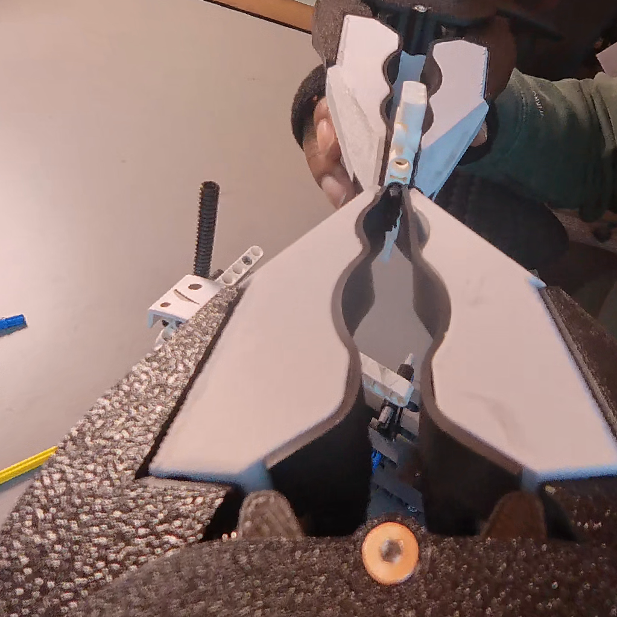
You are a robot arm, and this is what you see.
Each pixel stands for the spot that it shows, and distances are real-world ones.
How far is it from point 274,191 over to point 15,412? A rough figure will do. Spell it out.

twenty-two centimetres

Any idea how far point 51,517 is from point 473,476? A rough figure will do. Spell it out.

five centimetres

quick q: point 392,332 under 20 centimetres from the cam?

nope

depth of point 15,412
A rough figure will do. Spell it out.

twenty-six centimetres

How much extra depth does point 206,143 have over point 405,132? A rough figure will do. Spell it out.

twenty-eight centimetres

